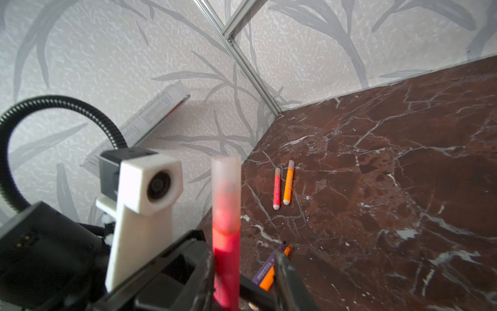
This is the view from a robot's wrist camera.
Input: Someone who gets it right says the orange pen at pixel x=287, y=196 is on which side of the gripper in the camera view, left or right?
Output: right
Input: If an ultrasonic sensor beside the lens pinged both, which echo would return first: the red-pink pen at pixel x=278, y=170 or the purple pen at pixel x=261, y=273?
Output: the purple pen
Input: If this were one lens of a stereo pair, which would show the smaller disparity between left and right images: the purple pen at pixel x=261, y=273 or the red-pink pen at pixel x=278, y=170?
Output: the red-pink pen
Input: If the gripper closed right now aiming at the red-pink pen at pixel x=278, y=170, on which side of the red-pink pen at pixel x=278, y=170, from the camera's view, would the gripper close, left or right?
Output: left
